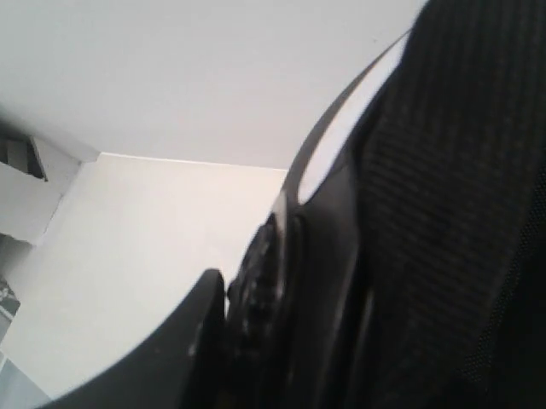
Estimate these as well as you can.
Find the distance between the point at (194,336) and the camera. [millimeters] about 81 millimeters
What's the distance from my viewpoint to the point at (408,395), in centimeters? about 6.1 centimeters
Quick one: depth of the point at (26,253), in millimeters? about 2102 millimeters
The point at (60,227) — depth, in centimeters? about 195.6 centimeters
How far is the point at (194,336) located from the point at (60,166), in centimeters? about 227.9 centimeters
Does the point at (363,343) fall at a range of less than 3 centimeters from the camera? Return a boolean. false
